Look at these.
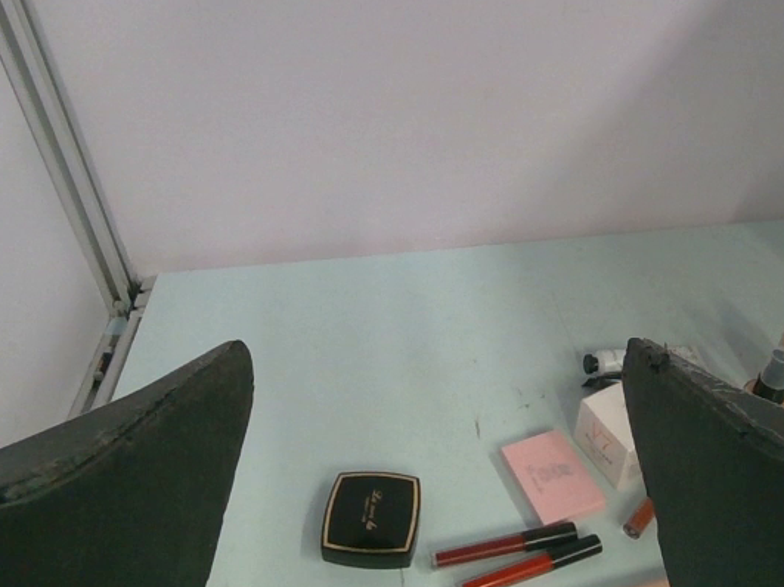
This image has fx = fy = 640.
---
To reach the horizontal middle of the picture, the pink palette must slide left.
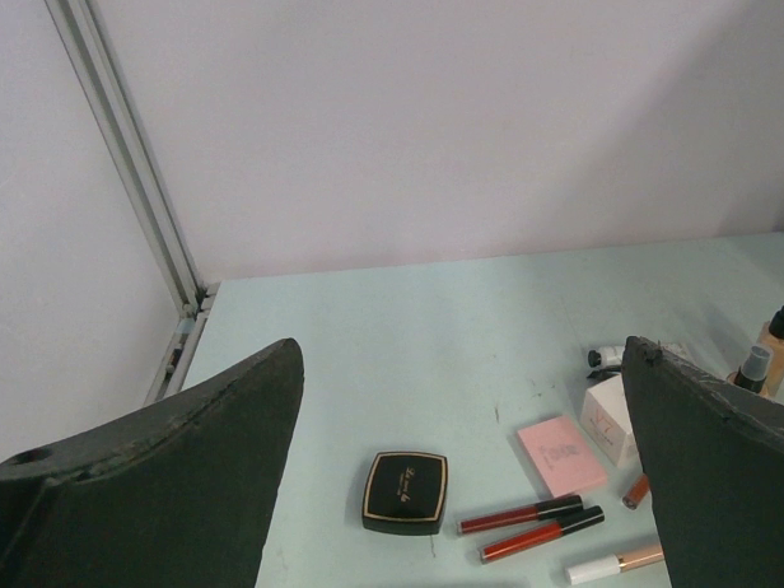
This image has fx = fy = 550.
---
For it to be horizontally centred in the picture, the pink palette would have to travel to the left.
